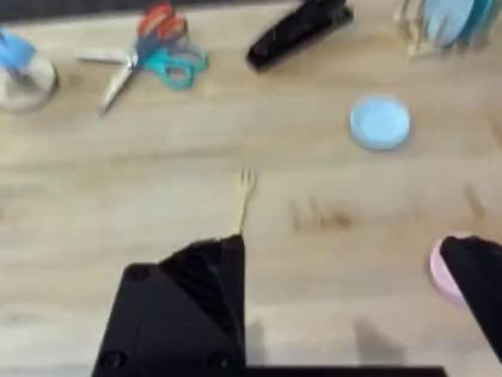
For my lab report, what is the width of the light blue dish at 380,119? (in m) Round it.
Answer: 0.08 meters.
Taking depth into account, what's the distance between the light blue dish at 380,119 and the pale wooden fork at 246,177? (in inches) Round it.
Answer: 8 inches.
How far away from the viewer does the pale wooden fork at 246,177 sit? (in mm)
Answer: 577 millimeters.
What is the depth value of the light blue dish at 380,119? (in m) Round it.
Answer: 0.60 meters.
